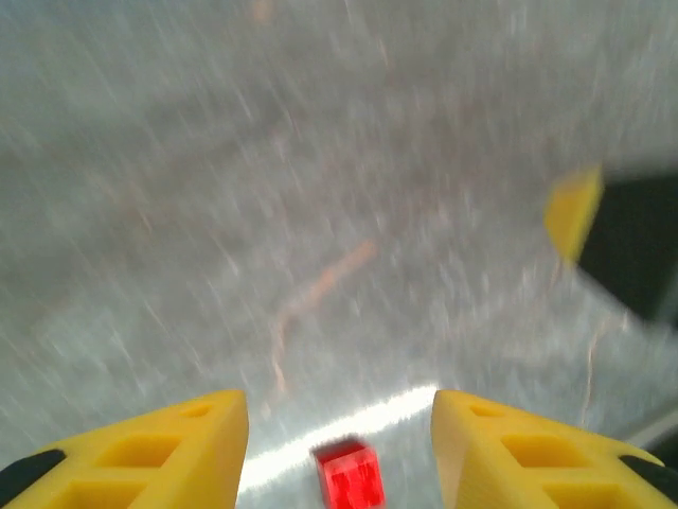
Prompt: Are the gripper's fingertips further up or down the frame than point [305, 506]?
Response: up

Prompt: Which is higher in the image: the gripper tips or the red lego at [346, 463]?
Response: the gripper tips

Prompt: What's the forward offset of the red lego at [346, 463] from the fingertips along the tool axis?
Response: 9 cm

